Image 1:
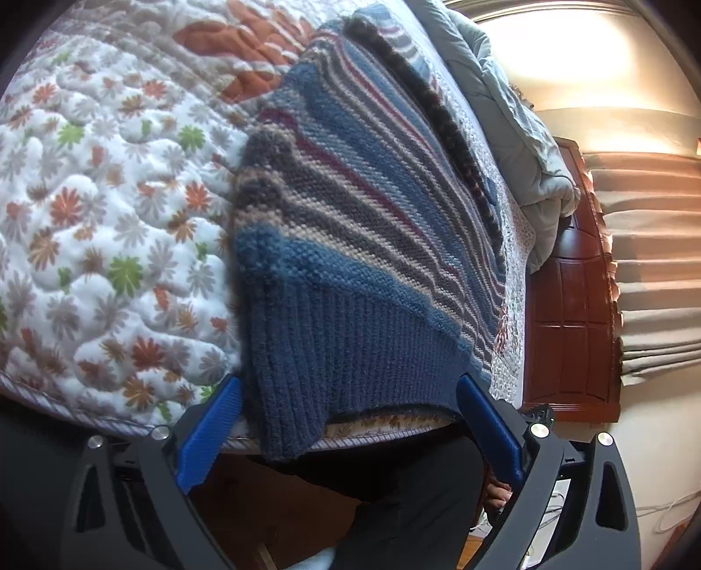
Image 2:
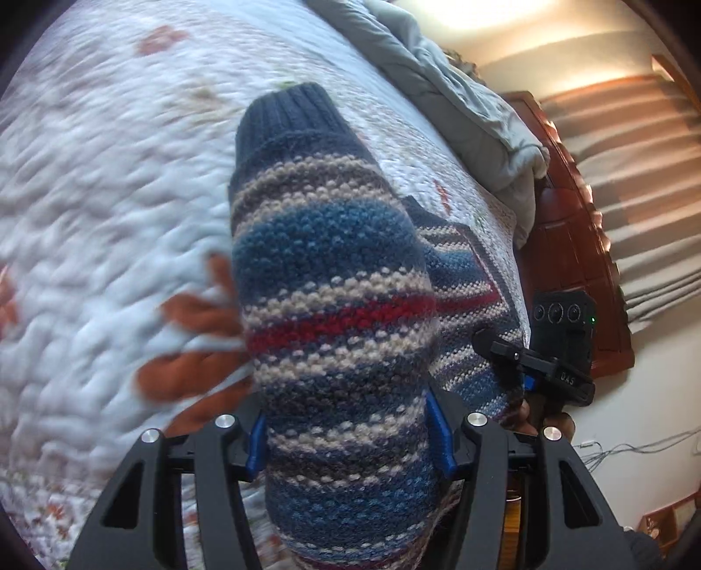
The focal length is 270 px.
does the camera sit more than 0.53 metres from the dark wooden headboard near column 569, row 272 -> yep
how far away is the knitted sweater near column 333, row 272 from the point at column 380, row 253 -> 0.016 metres
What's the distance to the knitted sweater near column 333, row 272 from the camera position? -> 0.076 metres
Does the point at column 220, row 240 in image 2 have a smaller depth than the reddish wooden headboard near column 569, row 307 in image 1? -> yep
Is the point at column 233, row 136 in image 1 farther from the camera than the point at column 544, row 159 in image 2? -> nope
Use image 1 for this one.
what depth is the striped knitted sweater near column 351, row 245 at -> 0.140 metres
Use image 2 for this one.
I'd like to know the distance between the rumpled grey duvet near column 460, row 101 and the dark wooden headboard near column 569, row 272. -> 0.929 metres
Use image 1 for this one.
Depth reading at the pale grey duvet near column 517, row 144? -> 0.734 metres
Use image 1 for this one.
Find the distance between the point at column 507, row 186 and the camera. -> 0.853 metres
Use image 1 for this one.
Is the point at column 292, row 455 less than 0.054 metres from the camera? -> nope
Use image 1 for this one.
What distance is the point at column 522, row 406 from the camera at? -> 0.972 metres
